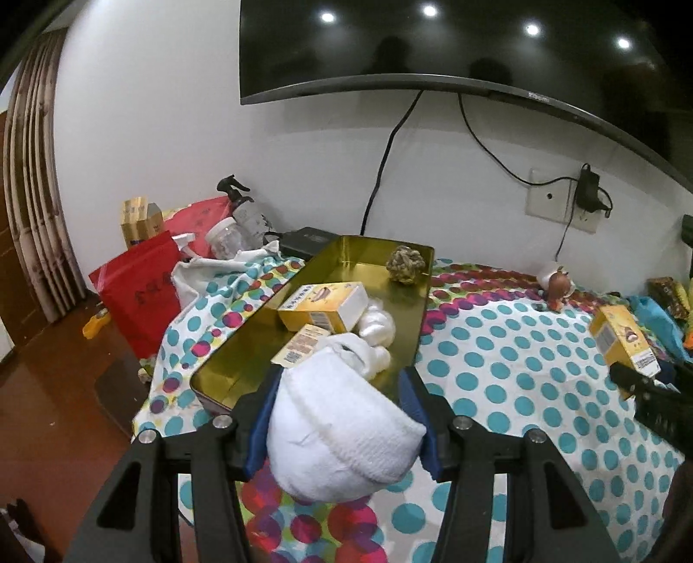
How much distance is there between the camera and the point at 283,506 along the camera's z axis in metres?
0.14

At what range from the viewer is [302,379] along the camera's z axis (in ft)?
0.29

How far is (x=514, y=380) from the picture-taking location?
0.23m

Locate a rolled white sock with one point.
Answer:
(341, 437)

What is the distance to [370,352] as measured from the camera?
0.23 meters

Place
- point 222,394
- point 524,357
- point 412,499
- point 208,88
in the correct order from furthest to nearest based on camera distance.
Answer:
point 208,88 → point 524,357 → point 222,394 → point 412,499

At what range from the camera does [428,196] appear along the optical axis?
439 mm

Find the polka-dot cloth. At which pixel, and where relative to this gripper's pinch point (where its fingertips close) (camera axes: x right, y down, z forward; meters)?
(512, 368), offset (0.189, 0.043, 0.114)

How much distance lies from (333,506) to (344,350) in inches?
5.14

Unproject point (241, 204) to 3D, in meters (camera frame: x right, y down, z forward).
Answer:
(-0.213, -0.199, 0.506)

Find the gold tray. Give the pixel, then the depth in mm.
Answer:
(333,255), 416 mm

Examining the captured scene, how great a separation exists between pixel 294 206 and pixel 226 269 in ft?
0.68

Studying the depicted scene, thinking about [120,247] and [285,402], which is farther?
[120,247]

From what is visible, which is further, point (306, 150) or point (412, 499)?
point (306, 150)

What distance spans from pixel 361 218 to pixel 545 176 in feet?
1.22

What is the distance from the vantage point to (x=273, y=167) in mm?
508

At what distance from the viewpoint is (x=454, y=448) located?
0.07 m

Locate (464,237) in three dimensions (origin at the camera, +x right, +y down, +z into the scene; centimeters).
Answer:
(23.0, -11.5, 45.2)

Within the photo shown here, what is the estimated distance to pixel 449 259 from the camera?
1.584 feet

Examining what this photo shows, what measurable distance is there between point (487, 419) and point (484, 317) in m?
0.16
